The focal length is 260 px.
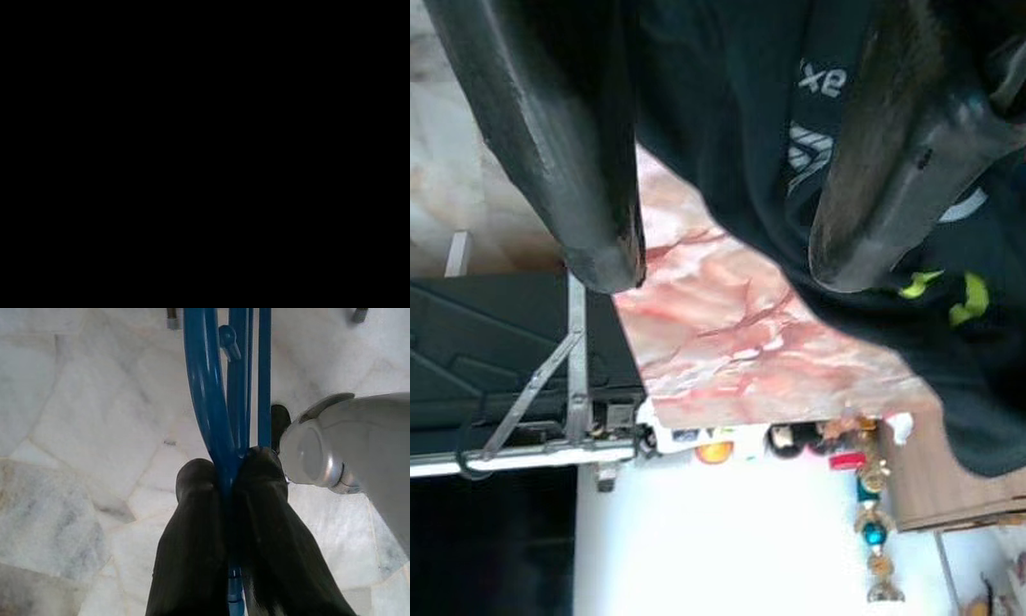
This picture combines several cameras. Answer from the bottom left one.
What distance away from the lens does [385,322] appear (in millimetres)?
538

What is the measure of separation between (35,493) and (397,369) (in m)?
0.95

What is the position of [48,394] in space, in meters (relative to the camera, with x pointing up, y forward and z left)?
(0.180, 0.645, 0.407)

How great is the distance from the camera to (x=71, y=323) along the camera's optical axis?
0.61 m

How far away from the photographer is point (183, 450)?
63.1 cm

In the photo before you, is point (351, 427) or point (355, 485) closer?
point (351, 427)

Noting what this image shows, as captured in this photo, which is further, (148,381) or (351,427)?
(148,381)

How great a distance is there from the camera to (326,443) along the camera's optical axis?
25.0 cm

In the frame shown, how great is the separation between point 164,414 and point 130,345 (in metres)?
0.18

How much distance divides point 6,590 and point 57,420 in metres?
0.56

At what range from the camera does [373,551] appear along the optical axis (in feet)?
2.07

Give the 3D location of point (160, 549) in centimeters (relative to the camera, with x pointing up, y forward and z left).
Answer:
(-2.3, 7.1, 1.3)

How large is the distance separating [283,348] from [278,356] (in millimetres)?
19

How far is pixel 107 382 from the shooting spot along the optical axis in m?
0.62

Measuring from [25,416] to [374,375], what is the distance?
33.25 inches

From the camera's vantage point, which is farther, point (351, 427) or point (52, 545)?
point (52, 545)

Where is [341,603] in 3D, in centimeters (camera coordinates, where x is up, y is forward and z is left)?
(-3.6, 6.7, -3.5)

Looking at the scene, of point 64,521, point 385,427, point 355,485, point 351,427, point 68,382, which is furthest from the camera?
point 64,521

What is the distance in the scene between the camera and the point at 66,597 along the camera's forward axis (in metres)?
0.77

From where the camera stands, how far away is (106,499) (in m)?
0.70

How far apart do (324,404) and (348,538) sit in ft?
1.58

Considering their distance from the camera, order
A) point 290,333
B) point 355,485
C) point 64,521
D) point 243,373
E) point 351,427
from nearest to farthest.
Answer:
point 243,373 → point 351,427 → point 355,485 → point 290,333 → point 64,521

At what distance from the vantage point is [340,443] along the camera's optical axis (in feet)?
0.75
